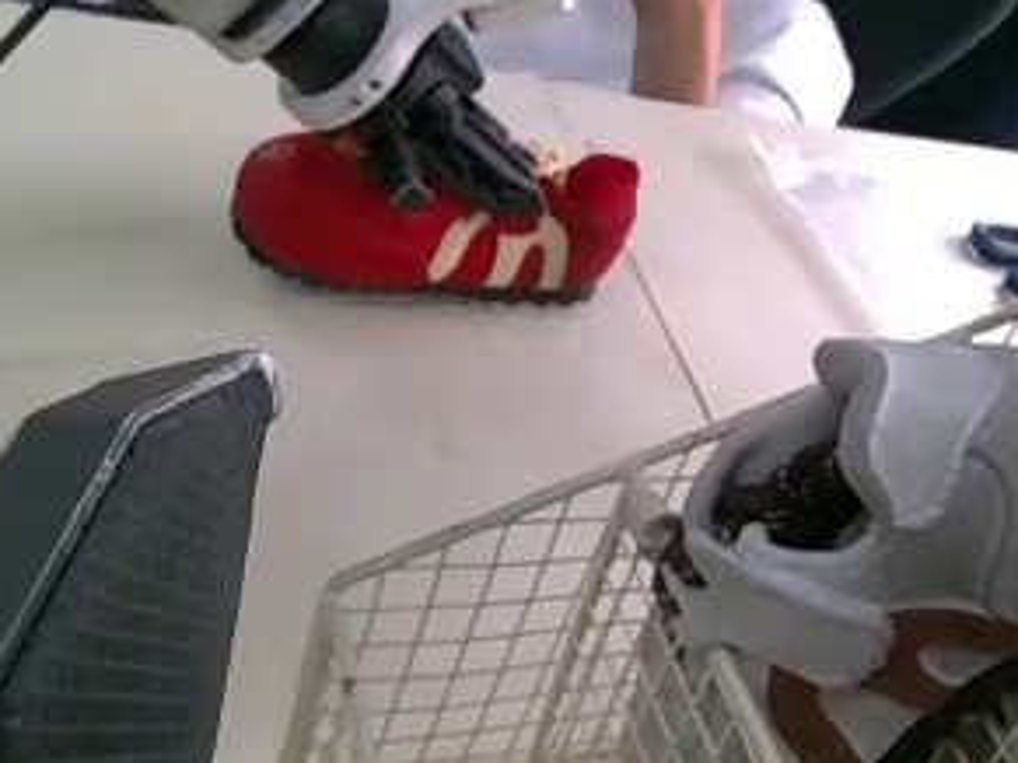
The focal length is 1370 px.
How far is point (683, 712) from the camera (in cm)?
28.7
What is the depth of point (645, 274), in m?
0.68
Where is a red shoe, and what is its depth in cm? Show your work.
Position in the image: (313, 218)
Edges: (236, 205), (627, 234)
Span in the image = sqrt((627 - 236)**2 + (234 - 205)**2) = 392 px
Actual span ~ 16.5 cm
Depth = focal length * actual span / span in the image = 1370 * 16.5 / 392 = 57.7 cm
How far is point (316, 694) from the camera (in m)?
0.31
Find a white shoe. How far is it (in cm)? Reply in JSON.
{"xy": [911, 533], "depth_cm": 23.7}
